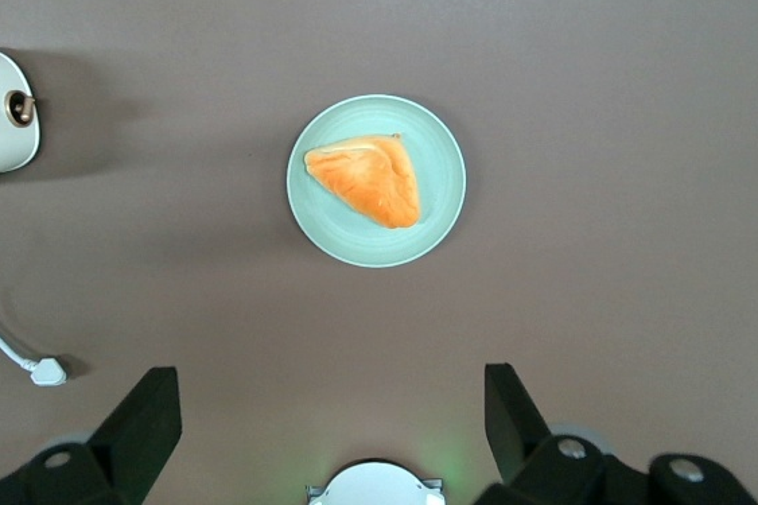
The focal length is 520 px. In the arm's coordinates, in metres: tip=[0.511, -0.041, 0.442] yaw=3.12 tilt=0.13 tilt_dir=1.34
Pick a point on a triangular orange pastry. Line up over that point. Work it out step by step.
Triangular orange pastry: at (368, 171)
Where the gripper would land: (372, 131)
Gap right in the picture ≈ -0.005 m
Gap up in the picture ≈ -0.036 m
Picture right, in the arm's axes = (cos(yaw), sin(yaw)) = (cos(3.12), sin(3.12)) = (-1.000, 0.022)
Picture up, in the arm's axes = (-sin(yaw), cos(yaw)) = (-0.022, -1.000)
Move = gap right × picture right + gap up × picture up = -0.005 × (-1.000, 0.022) + (-0.036) × (-0.022, -1.000) = (0.006, 0.036) m
Goal = tip + move = (0.511, -0.041) + (0.006, 0.036) = (0.517, -0.005) m
Length of the move = √(0.006² + 0.036²) = 0.036 m
Lined up before moving (within 0.02 m)? 0.036 ≥ 0.02, so no
